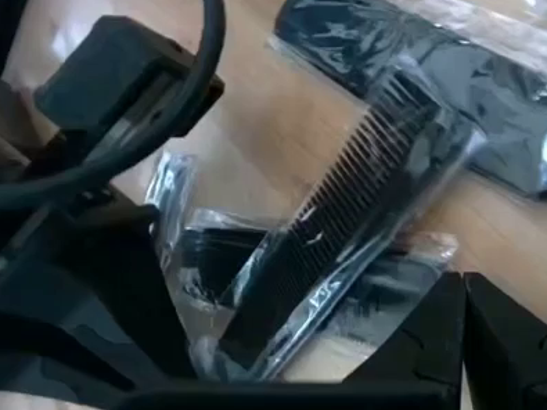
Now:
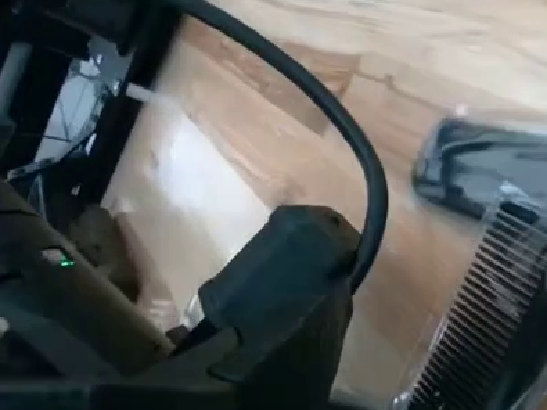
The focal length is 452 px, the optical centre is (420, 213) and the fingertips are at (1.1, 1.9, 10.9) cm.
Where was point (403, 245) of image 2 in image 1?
[276, 90]
